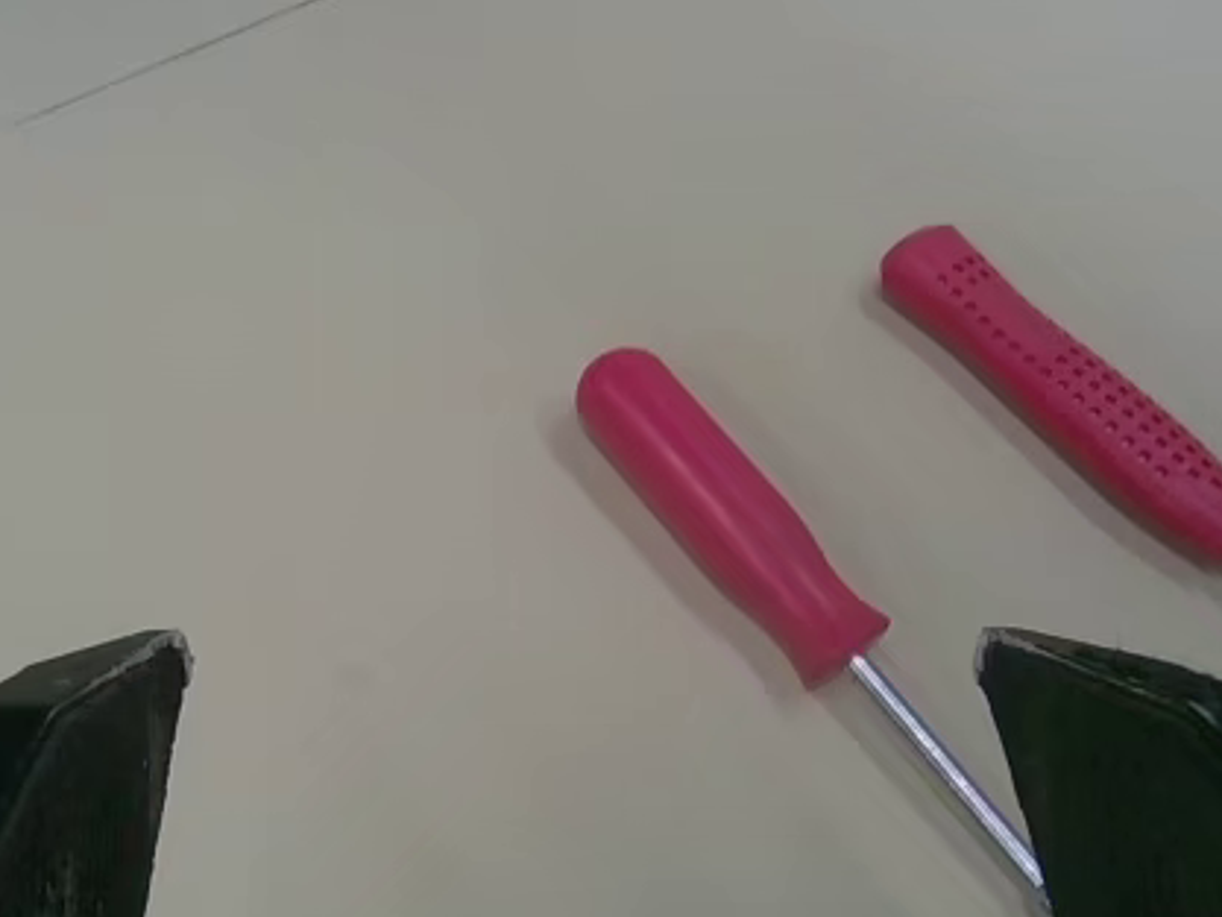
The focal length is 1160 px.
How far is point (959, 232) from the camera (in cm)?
27.6
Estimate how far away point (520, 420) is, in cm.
26.5
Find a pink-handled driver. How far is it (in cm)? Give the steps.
Location: (722, 508)
Edges: (791, 658), (859, 598)
Size in the image = √((859 - 791)² + (658 - 598)²) = 91 px
Actual size ≈ 1.8 cm
Distance = focal length × actual size / size in the image = 1160 × 1.8 / 91 = 22.9 cm
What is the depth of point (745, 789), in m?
0.223
